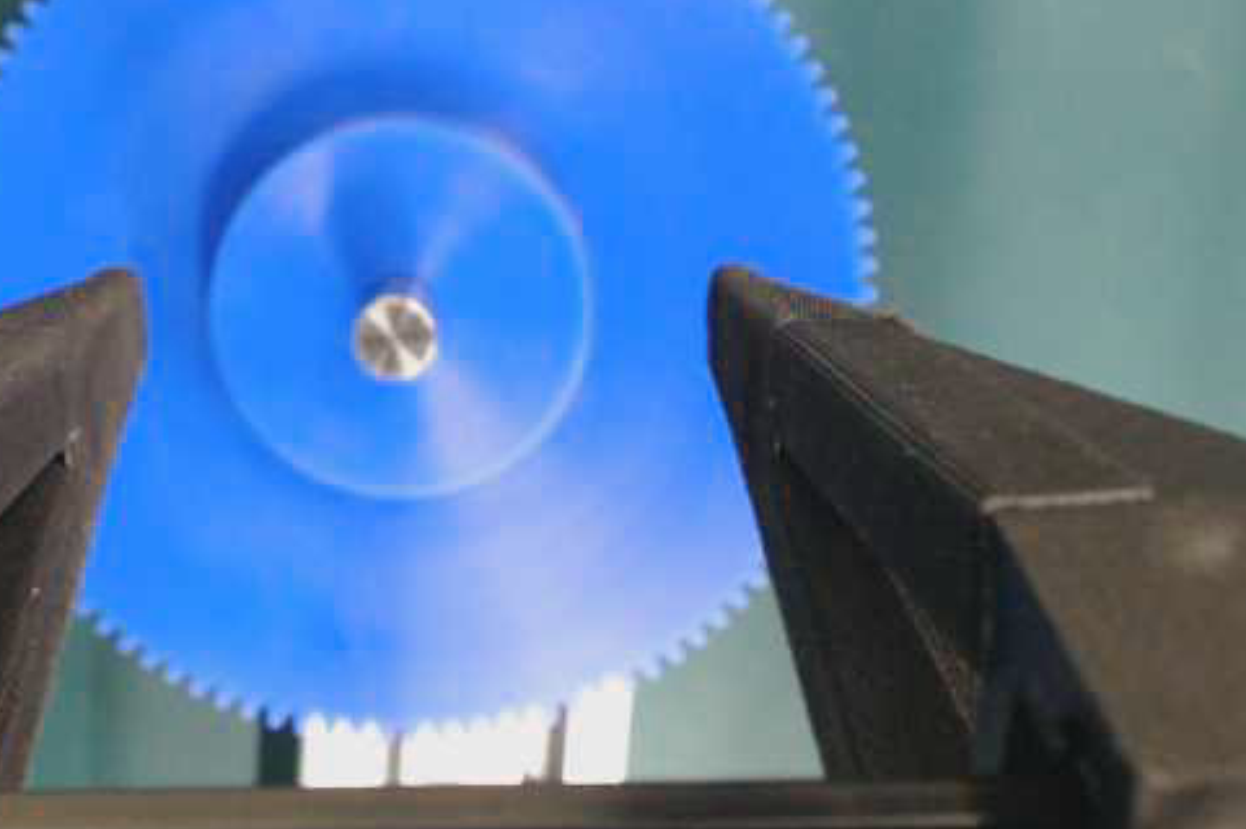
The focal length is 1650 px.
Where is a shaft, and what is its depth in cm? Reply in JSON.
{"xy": [392, 338], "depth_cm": 23.8}
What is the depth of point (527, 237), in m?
0.243
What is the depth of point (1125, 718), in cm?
8.5
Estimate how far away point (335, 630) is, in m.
0.255
